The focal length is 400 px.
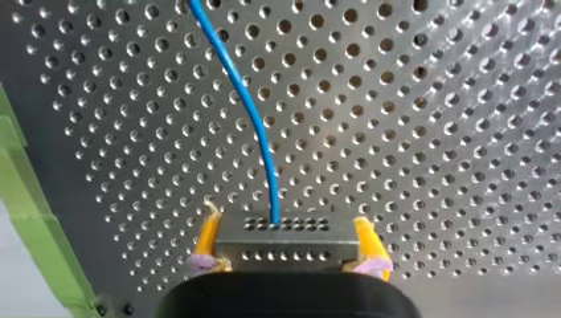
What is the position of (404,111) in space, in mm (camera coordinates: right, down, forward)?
(81, -39, 266)

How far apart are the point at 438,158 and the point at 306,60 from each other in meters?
0.12

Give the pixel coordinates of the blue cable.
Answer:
(256, 119)

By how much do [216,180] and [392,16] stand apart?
0.550ft

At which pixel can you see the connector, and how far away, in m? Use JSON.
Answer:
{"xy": [285, 240], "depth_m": 0.113}

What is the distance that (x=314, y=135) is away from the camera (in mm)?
280

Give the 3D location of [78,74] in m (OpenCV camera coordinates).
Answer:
(-0.140, -0.065, 0.275)

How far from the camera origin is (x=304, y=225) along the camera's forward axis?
0.390ft

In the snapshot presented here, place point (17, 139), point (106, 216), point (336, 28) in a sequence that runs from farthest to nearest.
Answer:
point (106, 216) > point (17, 139) > point (336, 28)

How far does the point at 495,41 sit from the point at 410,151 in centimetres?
8.4

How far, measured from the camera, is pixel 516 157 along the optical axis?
27.4 cm

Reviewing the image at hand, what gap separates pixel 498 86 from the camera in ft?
0.83

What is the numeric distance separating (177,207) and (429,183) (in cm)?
19.5

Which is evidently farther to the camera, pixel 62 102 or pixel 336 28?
pixel 62 102

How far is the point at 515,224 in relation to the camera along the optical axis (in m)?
0.30

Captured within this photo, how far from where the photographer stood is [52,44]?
0.871 feet

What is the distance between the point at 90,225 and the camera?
34.2 cm

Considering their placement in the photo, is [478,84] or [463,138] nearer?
[478,84]

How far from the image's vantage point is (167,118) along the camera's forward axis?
0.28 metres
